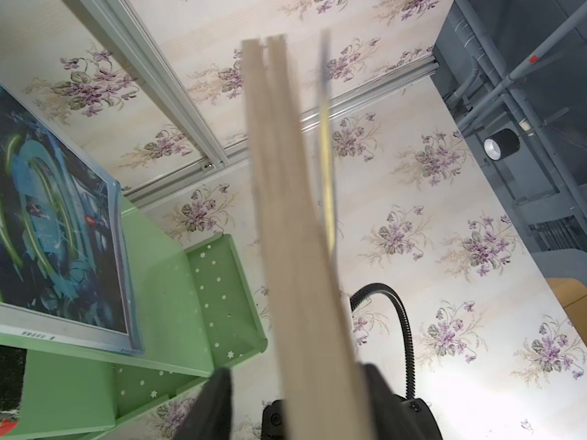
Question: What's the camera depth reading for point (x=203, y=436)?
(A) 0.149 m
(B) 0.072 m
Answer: (B)

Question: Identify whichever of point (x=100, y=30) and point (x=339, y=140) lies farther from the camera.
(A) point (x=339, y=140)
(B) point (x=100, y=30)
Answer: (A)

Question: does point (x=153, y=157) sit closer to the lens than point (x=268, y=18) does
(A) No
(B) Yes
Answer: (A)

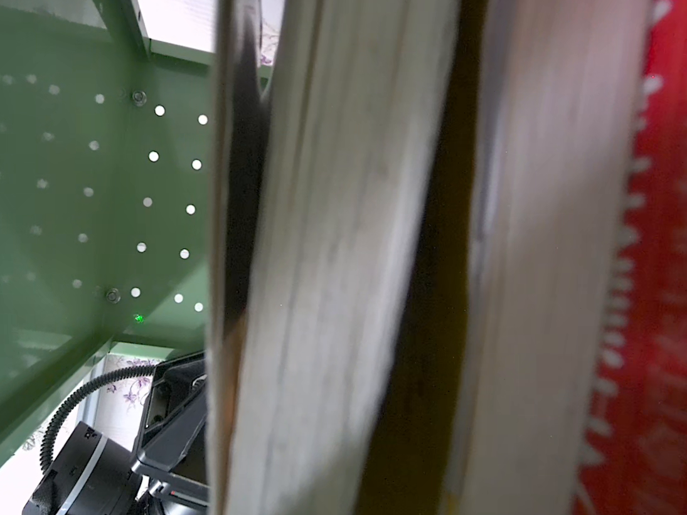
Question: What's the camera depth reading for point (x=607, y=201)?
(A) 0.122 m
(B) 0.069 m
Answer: (B)

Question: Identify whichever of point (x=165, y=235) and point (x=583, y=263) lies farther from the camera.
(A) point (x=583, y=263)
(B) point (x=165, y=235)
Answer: (B)

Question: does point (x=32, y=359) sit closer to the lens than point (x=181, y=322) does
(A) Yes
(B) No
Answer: (A)

